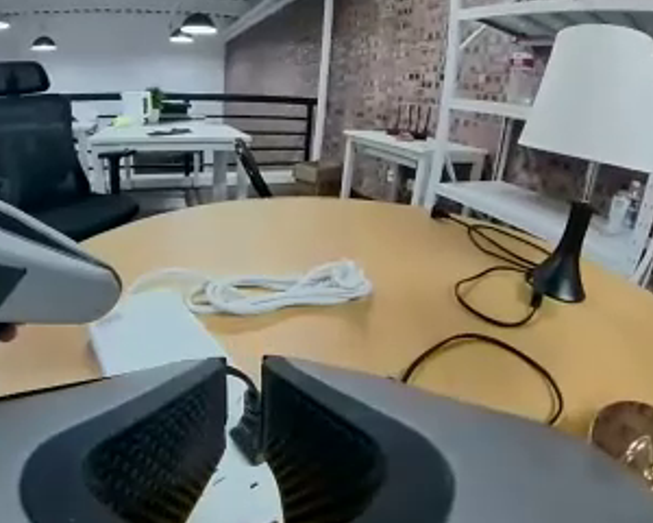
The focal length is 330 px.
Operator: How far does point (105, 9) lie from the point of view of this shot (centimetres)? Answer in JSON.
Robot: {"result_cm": 328.2}
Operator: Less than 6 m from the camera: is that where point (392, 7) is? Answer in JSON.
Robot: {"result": true}
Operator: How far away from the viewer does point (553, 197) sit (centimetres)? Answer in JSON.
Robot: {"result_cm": 168.8}
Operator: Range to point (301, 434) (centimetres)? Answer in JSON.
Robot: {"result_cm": 9.5}
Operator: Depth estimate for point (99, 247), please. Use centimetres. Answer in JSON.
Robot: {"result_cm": 40.2}
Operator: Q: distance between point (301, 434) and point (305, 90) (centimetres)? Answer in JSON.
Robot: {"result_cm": 416.6}
